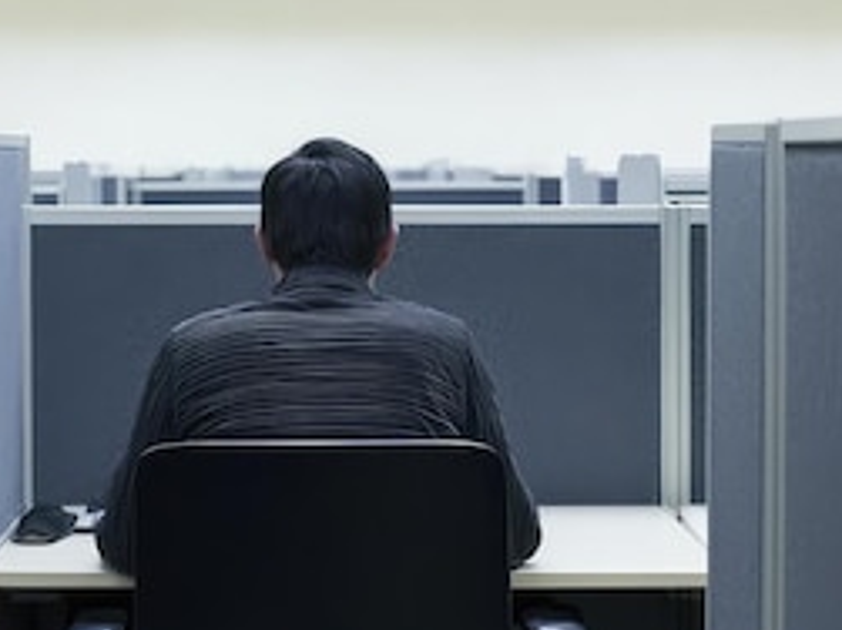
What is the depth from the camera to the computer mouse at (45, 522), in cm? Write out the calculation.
Edges: (16, 525), (77, 524)
Physical size across the view ≈ 7.3 cm
Size in pixels = √((77 - 16)² + (525 - 524)²) = 61 px
Focal length ≈ 2230 px
Distance = focal length · physical size / size in pixels = 2230 · 7.3 / 61 = 266.9 cm
